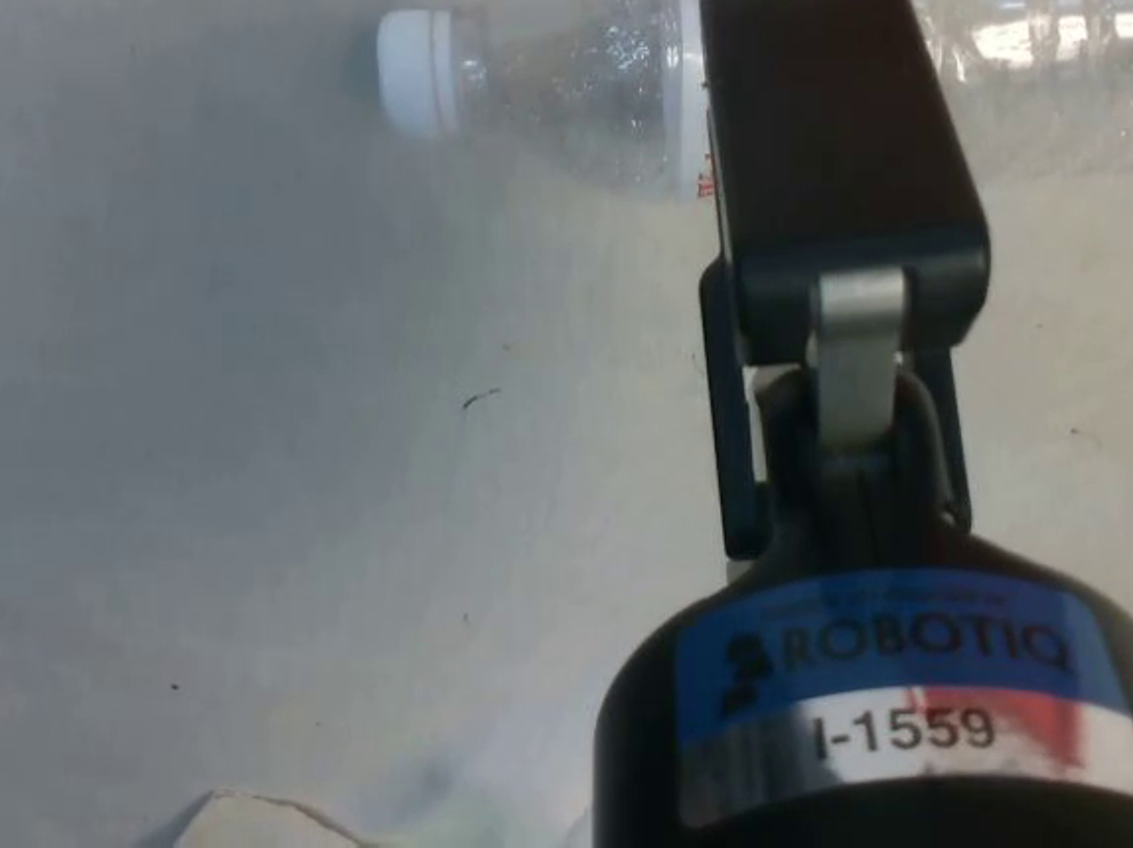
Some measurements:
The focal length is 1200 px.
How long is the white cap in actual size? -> About 1.2 inches.
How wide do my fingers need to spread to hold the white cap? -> About 0.7 inches.
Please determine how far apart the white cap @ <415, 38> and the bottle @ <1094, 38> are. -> About 6.4 inches.
